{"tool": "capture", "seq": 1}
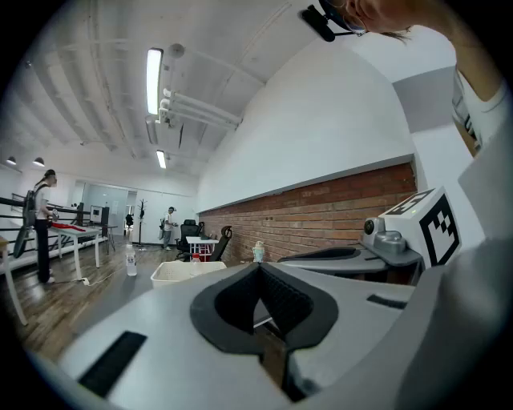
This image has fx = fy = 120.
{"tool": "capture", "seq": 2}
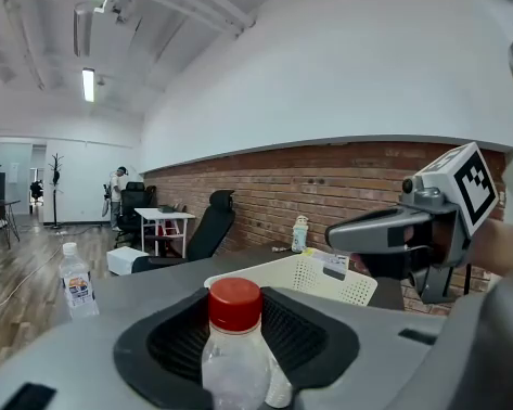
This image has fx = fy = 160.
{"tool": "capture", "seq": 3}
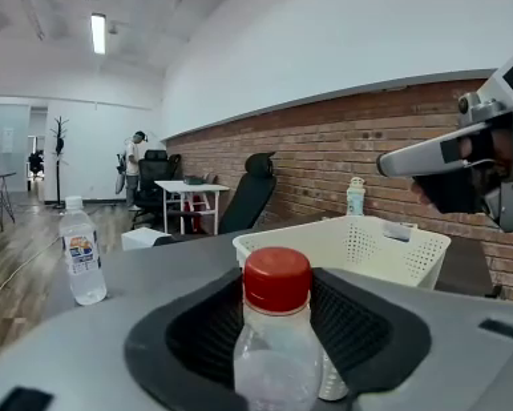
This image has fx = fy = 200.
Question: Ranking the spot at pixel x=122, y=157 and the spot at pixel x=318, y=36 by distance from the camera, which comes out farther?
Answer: spot at pixel x=122, y=157

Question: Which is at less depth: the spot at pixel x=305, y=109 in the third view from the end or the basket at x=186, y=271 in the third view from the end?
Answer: basket at x=186, y=271 in the third view from the end

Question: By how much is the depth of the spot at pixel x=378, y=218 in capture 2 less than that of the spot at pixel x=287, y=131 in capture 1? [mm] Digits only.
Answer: 793

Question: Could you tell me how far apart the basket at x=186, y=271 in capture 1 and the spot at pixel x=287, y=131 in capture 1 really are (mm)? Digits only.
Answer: 1293

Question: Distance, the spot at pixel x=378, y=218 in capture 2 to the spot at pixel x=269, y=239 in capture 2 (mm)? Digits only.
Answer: 1150

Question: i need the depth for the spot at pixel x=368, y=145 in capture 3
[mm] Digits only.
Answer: 932

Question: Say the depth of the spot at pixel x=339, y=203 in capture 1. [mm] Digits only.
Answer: 677

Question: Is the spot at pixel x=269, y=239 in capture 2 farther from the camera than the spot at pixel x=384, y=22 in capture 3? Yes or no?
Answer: Yes

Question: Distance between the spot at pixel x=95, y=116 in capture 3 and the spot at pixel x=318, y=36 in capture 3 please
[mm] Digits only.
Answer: 4615

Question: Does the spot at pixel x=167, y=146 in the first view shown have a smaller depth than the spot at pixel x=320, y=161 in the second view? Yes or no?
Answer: No

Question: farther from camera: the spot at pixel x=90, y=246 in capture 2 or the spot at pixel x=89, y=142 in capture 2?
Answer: spot at pixel x=89, y=142 in capture 2

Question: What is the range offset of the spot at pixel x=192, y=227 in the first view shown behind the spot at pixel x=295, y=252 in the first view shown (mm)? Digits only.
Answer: 2497

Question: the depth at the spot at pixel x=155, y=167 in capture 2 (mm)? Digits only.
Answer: 2721

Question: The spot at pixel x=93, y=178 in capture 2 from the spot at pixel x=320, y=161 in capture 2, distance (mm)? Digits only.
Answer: 4839

